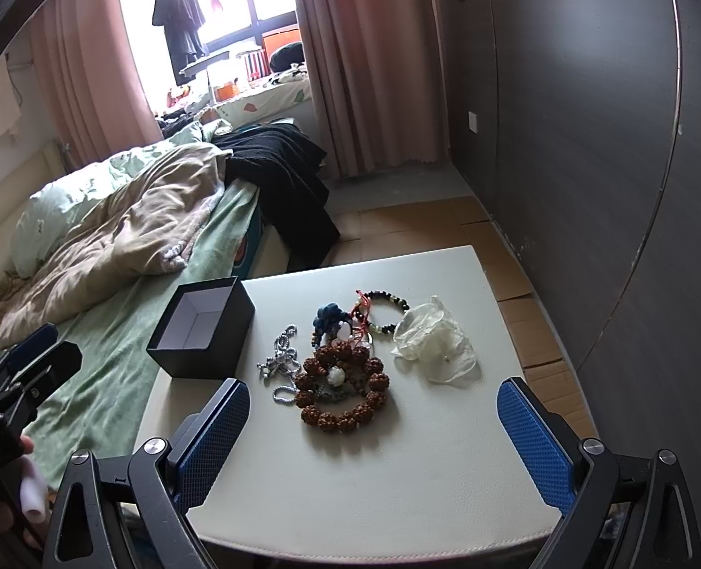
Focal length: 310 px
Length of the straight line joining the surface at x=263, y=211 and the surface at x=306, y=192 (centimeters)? 22.7 centimeters.
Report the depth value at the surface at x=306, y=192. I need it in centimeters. 108.9 centimeters.
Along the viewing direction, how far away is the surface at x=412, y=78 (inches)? 50.4 inches.
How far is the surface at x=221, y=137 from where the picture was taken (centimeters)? 132.4 centimeters.
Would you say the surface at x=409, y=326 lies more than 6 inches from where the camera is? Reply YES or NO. YES.
